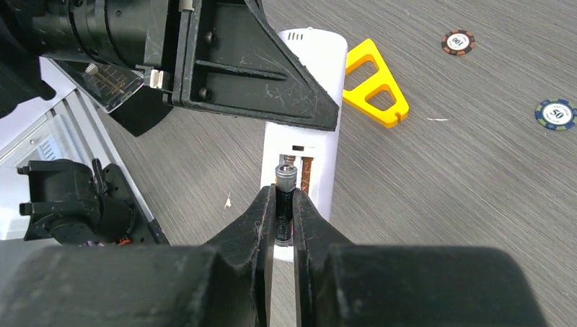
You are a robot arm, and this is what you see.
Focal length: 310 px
camera to pixel [48, 16] distance pls
Tell me briefly.
Estimated at 18.0 cm.
How far does the camera sit from pixel [192, 48]? Tell me briefly.
Approximately 15.8 cm.
Does pixel [14, 131] fall at a range of less than 100 cm from the camera? (Y/N)
Y
Which sits closer to the camera, pixel [170, 83] or pixel [399, 184], in this frame? Tell me briefly.
Pixel [170, 83], by the look of it.
Is pixel [352, 196] more than 56 cm from where the picture was taken? (Y/N)
N
How far off is pixel [220, 195] from whoever took this picture? Tell me briefly.
Approximately 43.4 cm.
